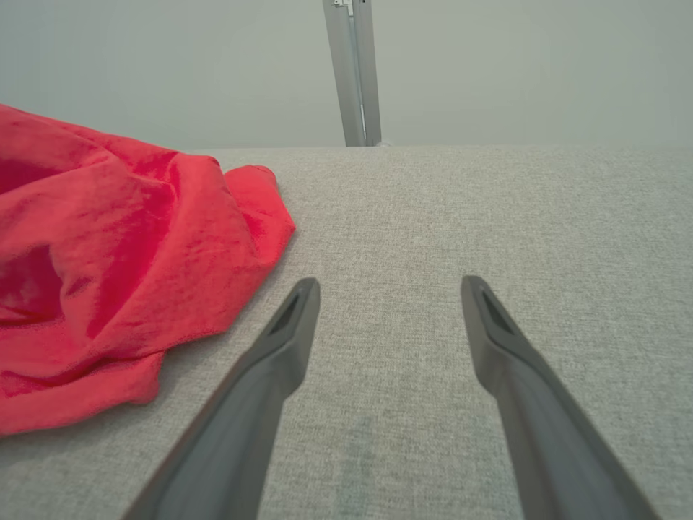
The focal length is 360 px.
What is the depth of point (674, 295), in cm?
18.4
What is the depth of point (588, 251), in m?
0.21
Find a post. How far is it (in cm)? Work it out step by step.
Location: (352, 71)
Edges: (334, 74), (376, 71)
Apparent size = √((376 - 334)² + (74 - 71)²) = 42 px
Physical size ≈ 7.4 cm
Distance from the camera = focal length × physical size / apparent size = 360 × 7.4 / 42 = 63.4 cm
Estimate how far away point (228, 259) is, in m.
0.19
